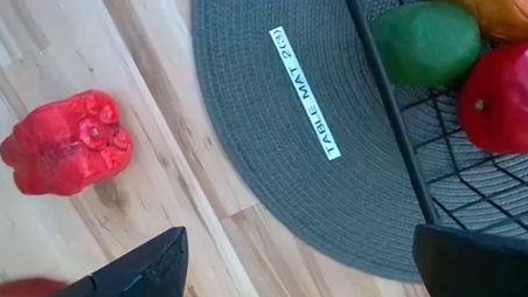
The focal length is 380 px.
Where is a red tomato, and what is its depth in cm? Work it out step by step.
Position in the image: (526, 99)
Edges: (526, 42), (526, 152)
Size in the image = 152 - 42 = 110 px
Physical size ~ 6.0 cm
Distance = focal length * physical size / size in the image = 380 * 6.0 / 110 = 20.7 cm
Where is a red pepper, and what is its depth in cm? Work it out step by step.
Position in the image: (67, 147)
Edges: (47, 104), (84, 186)
Size in the image = sqrt((84 - 47)**2 + (186 - 104)**2) = 90 px
Physical size ~ 5.1 cm
Distance = focal length * physical size / size in the image = 380 * 5.1 / 90 = 21.5 cm
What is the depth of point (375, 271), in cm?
29.3
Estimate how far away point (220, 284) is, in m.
0.30
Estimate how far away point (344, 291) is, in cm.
29.9
